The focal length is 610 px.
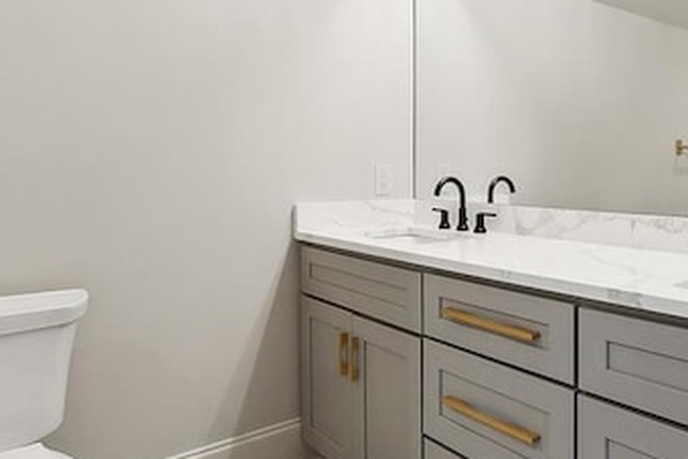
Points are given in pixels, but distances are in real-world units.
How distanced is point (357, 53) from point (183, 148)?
2.55ft

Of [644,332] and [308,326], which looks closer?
[644,332]

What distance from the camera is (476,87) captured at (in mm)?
2319

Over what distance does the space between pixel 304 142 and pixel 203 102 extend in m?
0.39

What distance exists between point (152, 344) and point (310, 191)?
2.41 ft

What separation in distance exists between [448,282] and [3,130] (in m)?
1.31

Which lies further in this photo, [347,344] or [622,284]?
[347,344]

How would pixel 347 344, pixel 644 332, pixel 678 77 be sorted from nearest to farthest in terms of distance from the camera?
1. pixel 644 332
2. pixel 678 77
3. pixel 347 344

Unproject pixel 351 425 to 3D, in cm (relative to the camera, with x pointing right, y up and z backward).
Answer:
(4, -63, -207)

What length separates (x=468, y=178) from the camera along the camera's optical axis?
93.6 inches

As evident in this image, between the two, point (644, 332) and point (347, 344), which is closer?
point (644, 332)

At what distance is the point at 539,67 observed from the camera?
79.9 inches

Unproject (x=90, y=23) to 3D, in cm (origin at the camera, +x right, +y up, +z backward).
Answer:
(-75, 63, -196)

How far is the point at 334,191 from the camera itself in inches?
95.9

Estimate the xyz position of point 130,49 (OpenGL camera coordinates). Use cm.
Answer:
(-65, 57, -203)

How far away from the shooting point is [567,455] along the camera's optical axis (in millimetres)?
1259

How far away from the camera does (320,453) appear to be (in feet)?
7.56

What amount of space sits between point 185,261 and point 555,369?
1339 millimetres

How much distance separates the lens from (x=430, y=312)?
1.67 metres

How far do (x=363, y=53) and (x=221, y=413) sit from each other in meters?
1.44

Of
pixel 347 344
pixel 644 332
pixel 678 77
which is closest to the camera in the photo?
pixel 644 332

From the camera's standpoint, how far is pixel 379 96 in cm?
250

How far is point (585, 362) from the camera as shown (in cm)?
121
